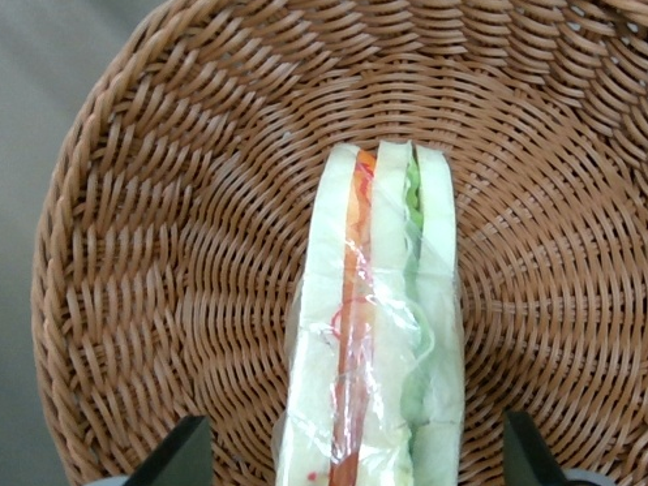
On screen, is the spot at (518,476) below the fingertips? yes
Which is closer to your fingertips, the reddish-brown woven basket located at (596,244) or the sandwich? sandwich
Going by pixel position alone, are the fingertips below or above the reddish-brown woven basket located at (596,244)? below
